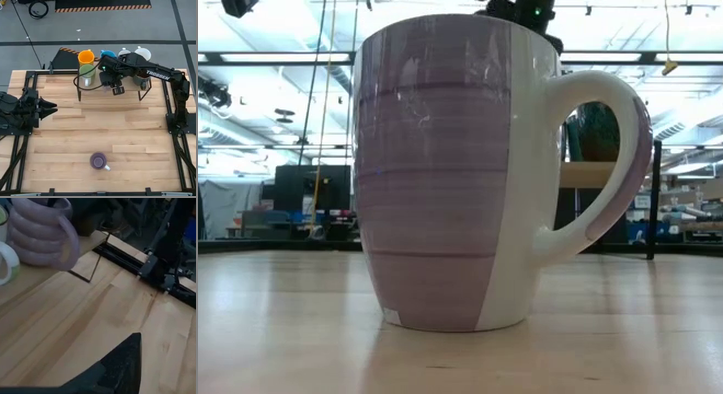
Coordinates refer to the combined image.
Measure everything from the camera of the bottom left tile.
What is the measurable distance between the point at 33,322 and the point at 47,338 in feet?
0.158

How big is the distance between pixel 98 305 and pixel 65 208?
291mm

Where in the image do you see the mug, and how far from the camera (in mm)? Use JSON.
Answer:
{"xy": [38, 224], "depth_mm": 358}

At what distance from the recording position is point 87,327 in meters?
0.551

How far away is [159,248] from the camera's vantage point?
70.3 cm

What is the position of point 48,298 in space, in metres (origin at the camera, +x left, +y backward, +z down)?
(0.113, -0.585, 0.006)

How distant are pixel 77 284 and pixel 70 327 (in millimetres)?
155

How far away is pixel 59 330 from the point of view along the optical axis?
1.706 feet

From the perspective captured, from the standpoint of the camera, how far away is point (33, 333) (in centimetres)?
49.8

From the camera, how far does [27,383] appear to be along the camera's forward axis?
41.8 centimetres

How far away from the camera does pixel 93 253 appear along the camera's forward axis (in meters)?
0.801

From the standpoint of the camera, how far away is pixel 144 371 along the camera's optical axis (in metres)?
0.497

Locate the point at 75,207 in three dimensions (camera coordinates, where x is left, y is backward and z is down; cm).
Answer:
(4.4, -50.1, -18.2)

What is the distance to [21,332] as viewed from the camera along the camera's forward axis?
1.614 ft

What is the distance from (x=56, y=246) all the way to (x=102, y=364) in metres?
0.342

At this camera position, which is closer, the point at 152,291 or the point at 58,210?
the point at 58,210

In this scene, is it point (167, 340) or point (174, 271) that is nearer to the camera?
point (167, 340)

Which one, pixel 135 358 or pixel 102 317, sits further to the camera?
pixel 102 317
